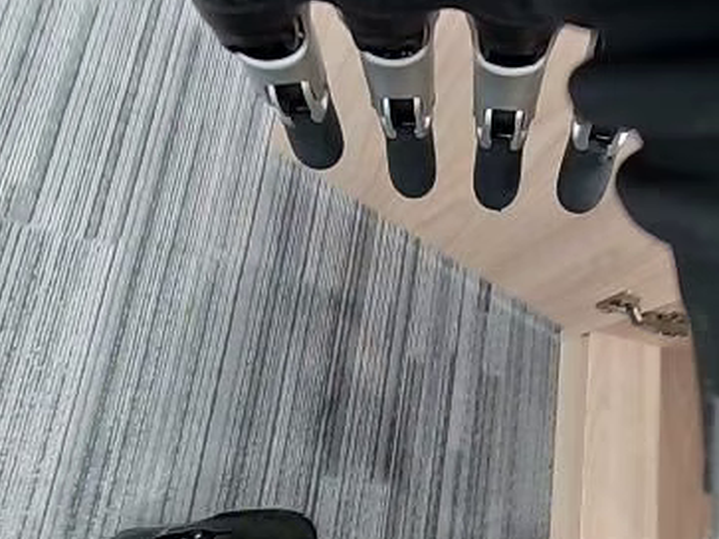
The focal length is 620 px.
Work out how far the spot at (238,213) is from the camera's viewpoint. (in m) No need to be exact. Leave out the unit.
0.69

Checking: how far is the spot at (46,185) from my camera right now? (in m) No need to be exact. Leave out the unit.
0.65

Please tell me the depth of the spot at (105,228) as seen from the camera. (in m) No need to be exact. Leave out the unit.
0.65

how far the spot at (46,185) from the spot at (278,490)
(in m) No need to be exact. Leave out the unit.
0.36

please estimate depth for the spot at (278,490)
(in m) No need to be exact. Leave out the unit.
0.61

